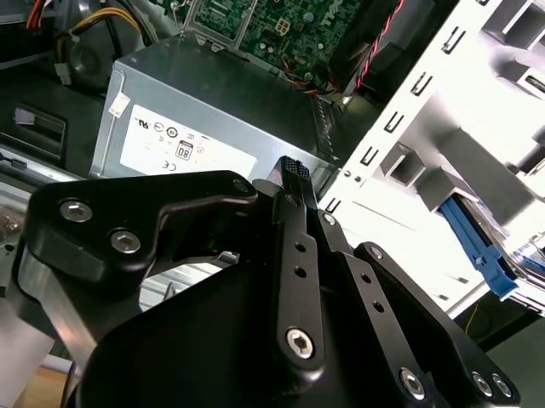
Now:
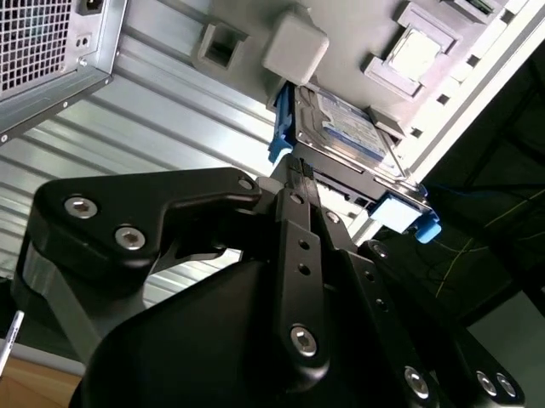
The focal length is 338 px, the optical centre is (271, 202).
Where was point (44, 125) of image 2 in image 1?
hidden
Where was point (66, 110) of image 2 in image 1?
hidden
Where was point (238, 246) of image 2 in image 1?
on the gripper
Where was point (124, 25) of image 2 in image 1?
hidden
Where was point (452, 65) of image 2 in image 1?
out of view
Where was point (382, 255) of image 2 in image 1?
on the gripper
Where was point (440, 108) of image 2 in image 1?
out of view
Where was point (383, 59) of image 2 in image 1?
[524, 170]
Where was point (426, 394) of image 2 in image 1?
on the gripper
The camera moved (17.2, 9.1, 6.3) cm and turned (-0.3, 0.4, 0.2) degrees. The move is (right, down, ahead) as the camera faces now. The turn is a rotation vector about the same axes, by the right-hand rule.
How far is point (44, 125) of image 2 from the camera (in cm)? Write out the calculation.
Same point in image 1: hidden, so can't triangulate
Depth by eye ≈ 36.1 cm
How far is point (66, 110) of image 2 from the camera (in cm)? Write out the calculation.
Same point in image 1: hidden, so can't triangulate
Depth by eye ≈ 35.1 cm
